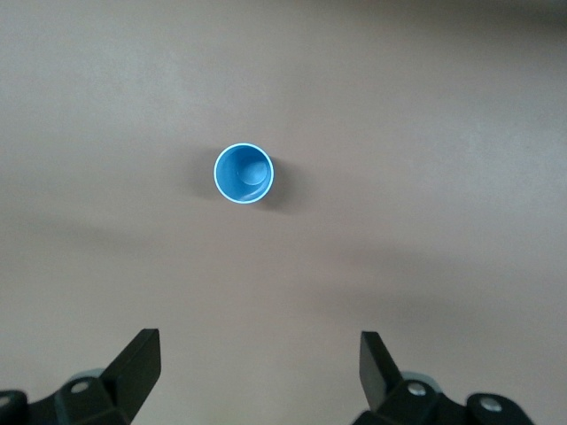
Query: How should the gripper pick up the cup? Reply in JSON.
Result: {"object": "cup", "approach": "from above", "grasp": "close the fingers on opposite sides near the rim", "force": "gentle", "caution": "avoid tipping it over"}
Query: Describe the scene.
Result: A blue cup stands on a plain, pale greyish surface, seen from above with its open top facing the camera. Two black gripper fingers reach in at the bottom left and bottom right of the view. Soft shadows fall on the surface around the cup.
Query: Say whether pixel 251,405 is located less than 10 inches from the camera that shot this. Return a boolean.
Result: false
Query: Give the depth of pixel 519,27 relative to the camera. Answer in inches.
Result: 20.2 inches
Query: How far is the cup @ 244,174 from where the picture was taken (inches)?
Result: 21.9 inches
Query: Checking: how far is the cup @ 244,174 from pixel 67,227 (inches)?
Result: 12.3 inches
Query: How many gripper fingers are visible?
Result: There are two gripper fingers visible.
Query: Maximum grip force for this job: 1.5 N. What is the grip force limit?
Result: The grip force limit is 1.5 N.
